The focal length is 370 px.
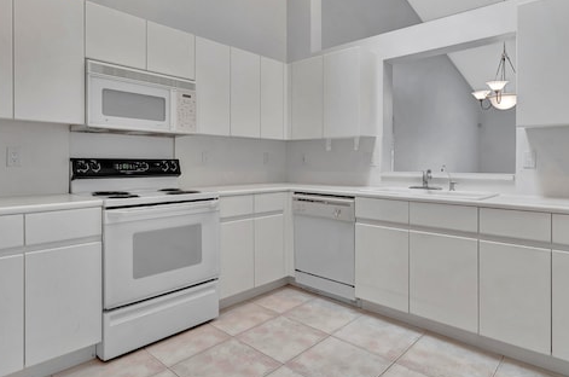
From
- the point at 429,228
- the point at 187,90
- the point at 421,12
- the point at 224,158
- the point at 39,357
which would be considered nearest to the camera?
the point at 39,357

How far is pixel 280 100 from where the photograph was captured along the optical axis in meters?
3.65

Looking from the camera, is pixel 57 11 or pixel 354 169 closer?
pixel 57 11

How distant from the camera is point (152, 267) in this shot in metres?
2.38

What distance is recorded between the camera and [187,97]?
2.84 m

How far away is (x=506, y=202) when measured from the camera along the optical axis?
2127 millimetres

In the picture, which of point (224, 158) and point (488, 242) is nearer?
point (488, 242)

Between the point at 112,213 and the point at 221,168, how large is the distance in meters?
1.47

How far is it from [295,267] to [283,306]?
406 mm

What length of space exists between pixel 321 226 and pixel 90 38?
2.14 m

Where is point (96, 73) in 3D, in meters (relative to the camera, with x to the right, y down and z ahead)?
(-1.20, -0.74, 2.34)

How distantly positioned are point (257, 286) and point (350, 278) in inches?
31.0

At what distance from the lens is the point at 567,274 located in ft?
6.26

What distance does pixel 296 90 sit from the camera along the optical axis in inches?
143

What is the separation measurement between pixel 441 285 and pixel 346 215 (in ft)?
2.72

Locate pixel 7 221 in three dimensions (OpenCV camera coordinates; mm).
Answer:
(-1334, 156, 1824)

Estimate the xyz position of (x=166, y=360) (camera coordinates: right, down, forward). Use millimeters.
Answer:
(-683, 991, 2219)

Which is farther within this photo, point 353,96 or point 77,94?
point 353,96

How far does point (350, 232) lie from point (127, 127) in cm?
179

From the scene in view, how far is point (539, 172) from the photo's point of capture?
246cm

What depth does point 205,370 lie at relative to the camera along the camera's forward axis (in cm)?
212

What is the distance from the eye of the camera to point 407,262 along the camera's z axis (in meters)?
2.53

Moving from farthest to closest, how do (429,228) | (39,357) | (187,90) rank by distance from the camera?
(187,90)
(429,228)
(39,357)
